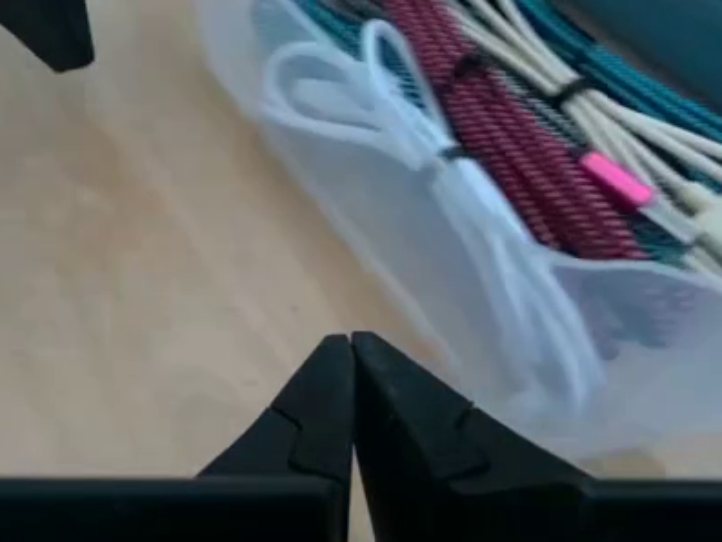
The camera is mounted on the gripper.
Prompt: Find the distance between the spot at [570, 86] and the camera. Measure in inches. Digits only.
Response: 6.8

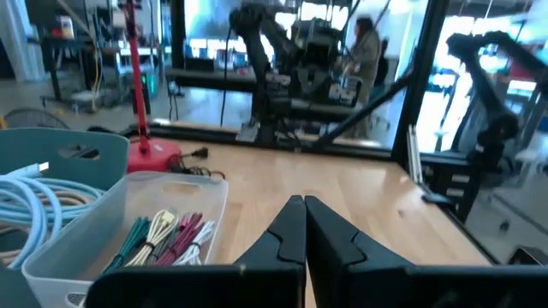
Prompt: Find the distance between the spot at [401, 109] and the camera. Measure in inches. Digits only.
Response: 28.7

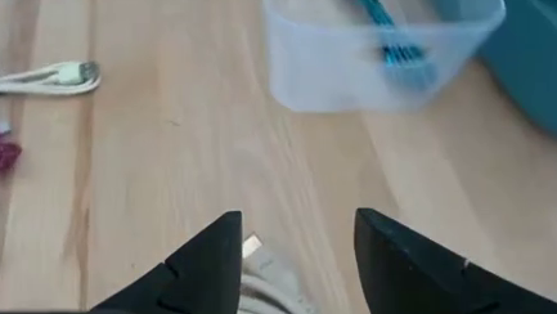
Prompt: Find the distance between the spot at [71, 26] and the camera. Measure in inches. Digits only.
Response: 13.2

